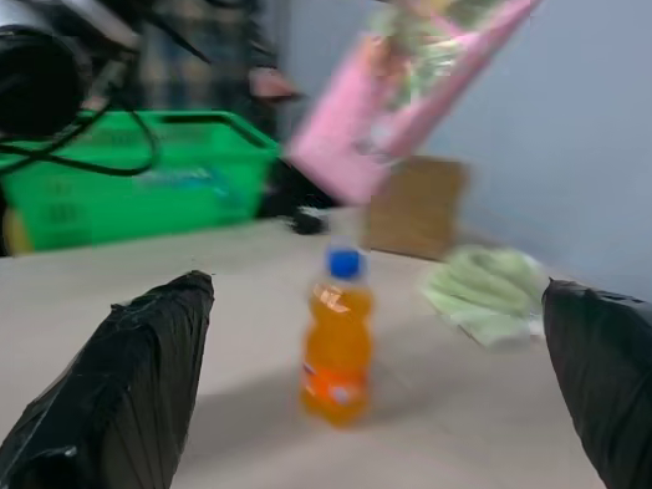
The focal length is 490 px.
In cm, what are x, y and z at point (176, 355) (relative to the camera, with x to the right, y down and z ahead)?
(-2.5, 1.8, 8.1)

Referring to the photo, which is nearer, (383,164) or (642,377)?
(642,377)

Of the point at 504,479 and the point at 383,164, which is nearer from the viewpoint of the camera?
the point at 383,164

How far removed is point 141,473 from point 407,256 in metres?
0.681

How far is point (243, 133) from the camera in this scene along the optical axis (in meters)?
0.867

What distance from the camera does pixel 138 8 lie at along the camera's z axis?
28.6 cm

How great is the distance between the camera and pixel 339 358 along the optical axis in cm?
38.7

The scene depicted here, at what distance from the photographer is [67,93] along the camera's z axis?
0.852 feet

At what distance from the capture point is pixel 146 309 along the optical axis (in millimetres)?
78

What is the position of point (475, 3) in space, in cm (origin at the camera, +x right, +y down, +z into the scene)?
(8.0, -12.8, 26.2)

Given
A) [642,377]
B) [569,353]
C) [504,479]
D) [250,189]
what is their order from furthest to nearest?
[250,189] > [504,479] > [569,353] > [642,377]

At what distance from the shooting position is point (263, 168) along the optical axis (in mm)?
792

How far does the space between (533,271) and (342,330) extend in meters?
0.324

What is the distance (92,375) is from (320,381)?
13.67 inches

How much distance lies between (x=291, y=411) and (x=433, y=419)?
0.404 feet

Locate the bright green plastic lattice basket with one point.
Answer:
[121, 181]

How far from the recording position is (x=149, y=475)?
6.9 cm

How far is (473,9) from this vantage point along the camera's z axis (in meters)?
0.261
